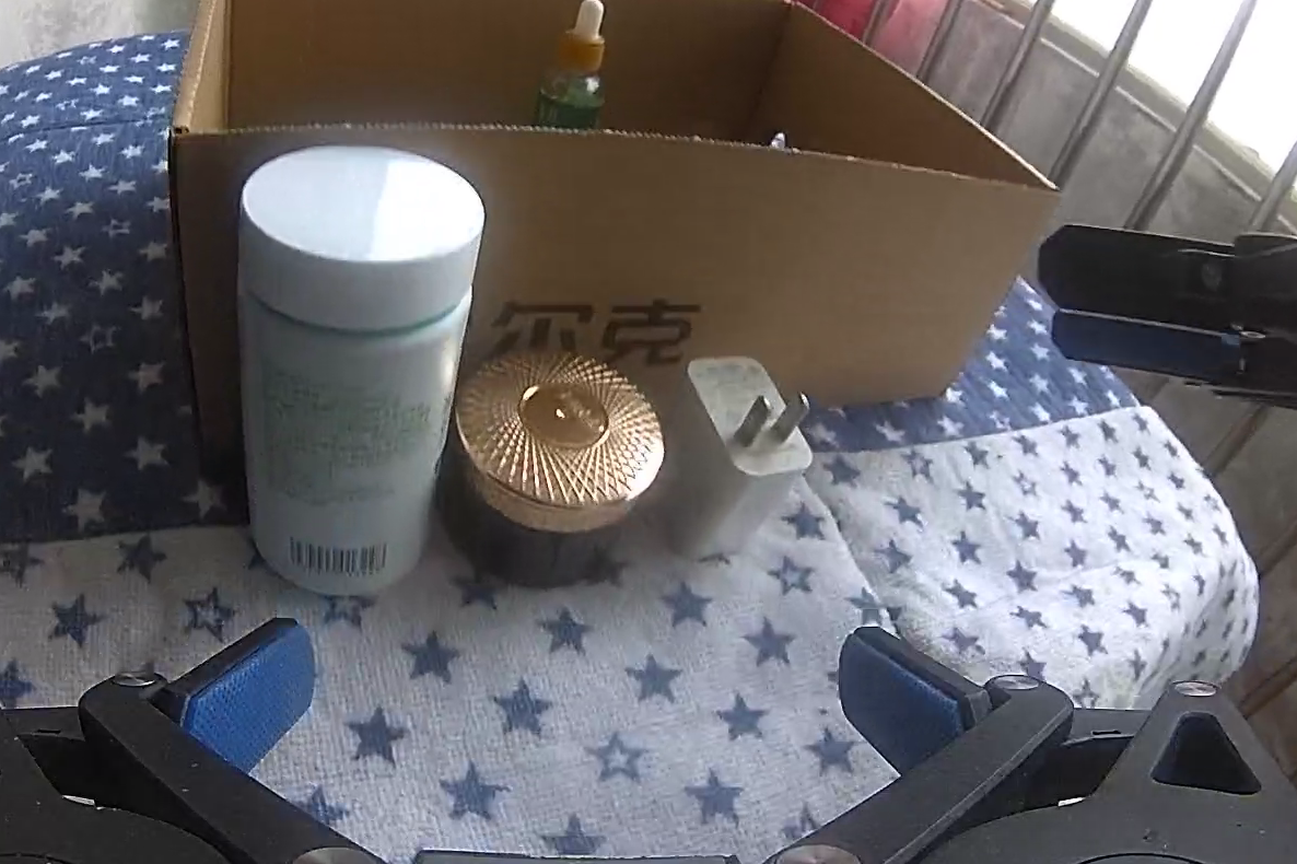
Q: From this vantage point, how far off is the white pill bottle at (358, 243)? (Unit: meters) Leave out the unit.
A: 0.136
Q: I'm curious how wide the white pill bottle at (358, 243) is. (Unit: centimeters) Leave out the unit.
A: 4.4
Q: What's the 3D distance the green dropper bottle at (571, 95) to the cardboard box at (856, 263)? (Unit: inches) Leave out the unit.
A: 6.4
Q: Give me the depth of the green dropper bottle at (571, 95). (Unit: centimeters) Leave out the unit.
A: 33.6
